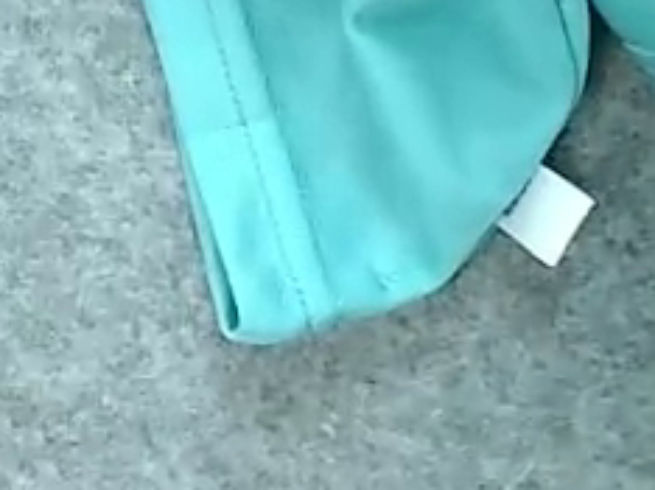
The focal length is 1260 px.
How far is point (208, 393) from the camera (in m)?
0.25
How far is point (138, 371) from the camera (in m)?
0.25
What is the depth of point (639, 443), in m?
0.24
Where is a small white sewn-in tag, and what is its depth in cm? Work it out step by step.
Pixel: (547, 217)
Edge pixels: (525, 247), (568, 182)
Apparent size = sqrt((568 - 525)^2 + (247 - 182)^2) = 78 px
Actual size ≈ 1.3 cm
Distance = focal length * actual size / apparent size = 1260 * 1.3 / 78 = 21.0 cm
